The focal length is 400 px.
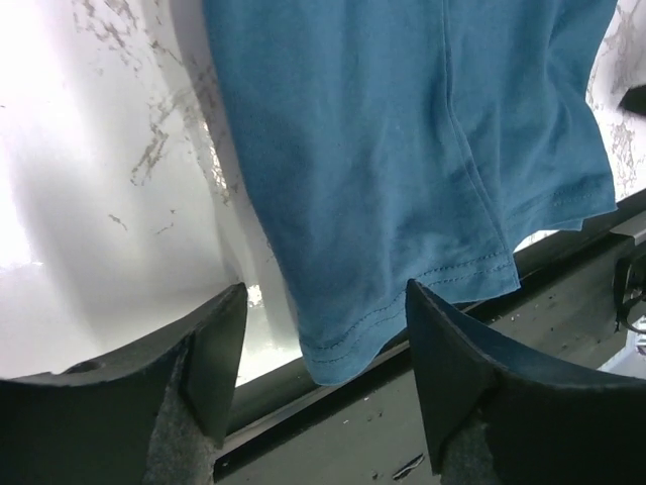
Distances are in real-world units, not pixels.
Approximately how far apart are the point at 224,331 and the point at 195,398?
0.091 feet

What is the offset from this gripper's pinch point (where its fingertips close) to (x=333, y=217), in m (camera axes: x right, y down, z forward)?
(0.004, -0.029, 0.003)

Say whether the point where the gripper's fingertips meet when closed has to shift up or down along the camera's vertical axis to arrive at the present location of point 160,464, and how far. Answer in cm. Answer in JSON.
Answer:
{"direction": "down", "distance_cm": 2.3}

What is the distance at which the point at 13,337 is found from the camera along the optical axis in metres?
0.118

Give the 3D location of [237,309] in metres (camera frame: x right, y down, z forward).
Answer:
(-0.031, 0.022, 0.134)

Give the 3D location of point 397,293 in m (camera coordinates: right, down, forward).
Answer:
(0.030, 0.022, 0.176)

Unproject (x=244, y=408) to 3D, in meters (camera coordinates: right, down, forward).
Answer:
(-0.037, 0.072, 0.173)

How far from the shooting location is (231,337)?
0.413ft

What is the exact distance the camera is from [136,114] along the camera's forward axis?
11.9cm

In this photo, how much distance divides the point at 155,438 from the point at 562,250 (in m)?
0.294

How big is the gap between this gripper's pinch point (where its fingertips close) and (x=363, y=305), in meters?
0.022

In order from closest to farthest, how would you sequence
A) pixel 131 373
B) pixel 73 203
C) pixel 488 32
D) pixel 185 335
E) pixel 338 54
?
1. pixel 131 373
2. pixel 185 335
3. pixel 73 203
4. pixel 338 54
5. pixel 488 32

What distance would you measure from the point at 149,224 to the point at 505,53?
0.171 meters

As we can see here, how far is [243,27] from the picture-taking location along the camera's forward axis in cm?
12.0

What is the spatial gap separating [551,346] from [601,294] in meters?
0.068

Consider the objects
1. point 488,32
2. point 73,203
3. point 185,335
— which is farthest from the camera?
point 488,32

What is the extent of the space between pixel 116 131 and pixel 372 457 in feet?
0.660

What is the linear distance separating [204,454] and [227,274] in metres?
0.065

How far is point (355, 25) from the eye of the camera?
0.144m

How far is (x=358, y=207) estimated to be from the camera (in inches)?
6.30

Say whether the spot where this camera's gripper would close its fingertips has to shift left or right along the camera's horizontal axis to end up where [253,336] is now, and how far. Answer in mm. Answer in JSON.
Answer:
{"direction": "left", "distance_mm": 29}

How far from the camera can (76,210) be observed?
4.65 inches

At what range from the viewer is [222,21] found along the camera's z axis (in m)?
0.118

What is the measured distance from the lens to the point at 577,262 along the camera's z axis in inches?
11.49

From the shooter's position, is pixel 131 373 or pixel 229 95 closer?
pixel 131 373

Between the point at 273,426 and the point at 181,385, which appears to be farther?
the point at 273,426

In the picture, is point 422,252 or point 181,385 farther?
point 422,252
